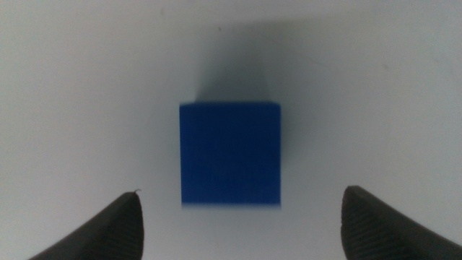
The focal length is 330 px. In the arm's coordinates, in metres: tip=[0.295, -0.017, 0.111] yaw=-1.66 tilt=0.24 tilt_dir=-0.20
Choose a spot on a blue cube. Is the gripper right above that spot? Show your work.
Blue cube: at (229, 154)
Going straight down, the gripper lands at: (236, 181)
Gap right in the image ~ -0.003 m
Gap up in the image ~ 0.014 m
Image right, in the arm's axes = (cos(yaw), sin(yaw)) = (cos(-1.66), sin(-1.66)) = (-0.089, -0.996)
Image up, in the arm's axes = (-sin(yaw), cos(yaw)) = (0.996, -0.089)
Move = gap right * image right + gap up * image up = -0.003 * (-0.089, -0.996) + 0.014 * (0.996, -0.089) = (0.014, 0.002) m
New position = tip + move = (0.295, -0.017) + (0.014, 0.002) = (0.309, -0.015) m
Length of the move = sqrt(0.014**2 + 0.002**2) = 0.014 m
Lined up (within 0.02 m)? 0.014 < 0.02, so yes
